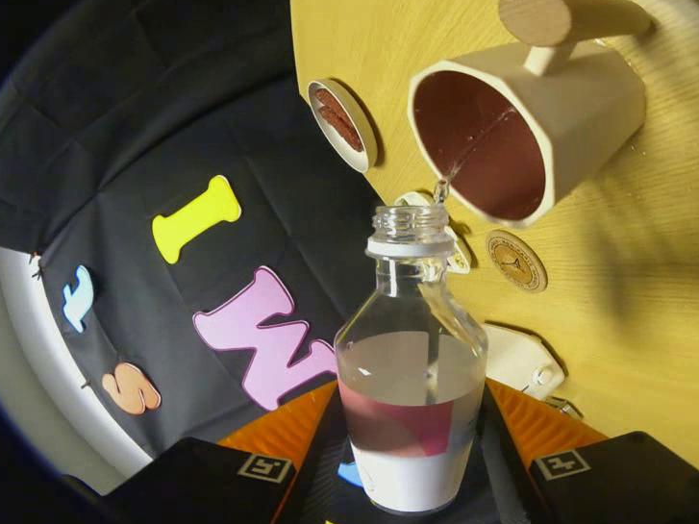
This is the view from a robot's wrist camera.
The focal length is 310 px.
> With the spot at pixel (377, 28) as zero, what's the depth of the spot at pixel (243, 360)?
Roughly 50.9 centimeters.
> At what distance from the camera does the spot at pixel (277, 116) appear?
84.5 centimeters or so.
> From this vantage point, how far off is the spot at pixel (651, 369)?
I'd estimate 22.4 centimeters.
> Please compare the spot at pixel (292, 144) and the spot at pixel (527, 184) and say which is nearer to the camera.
Looks like the spot at pixel (527, 184).
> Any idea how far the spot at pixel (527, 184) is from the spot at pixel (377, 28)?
They're about 30.3 centimeters apart.
